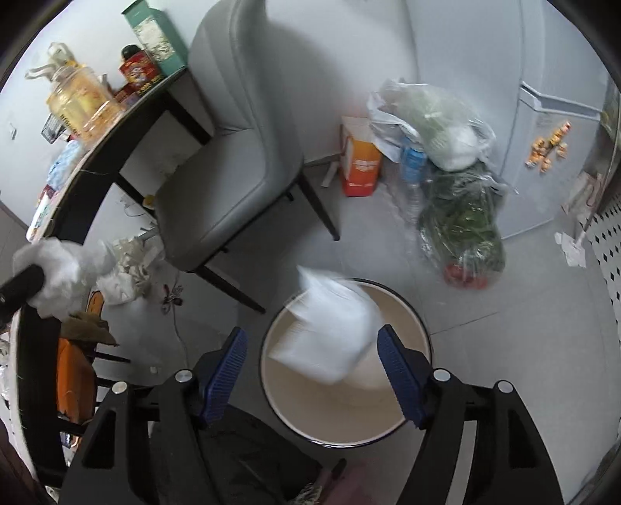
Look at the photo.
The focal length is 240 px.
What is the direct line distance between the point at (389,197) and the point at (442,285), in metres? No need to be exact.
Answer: 0.41 m
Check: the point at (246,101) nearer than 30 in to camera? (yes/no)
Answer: yes
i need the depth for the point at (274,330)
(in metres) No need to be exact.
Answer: 0.35 m
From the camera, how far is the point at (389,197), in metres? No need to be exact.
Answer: 0.89 m
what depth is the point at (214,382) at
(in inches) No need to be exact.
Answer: 3 in
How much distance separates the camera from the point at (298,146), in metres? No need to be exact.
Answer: 0.51 m
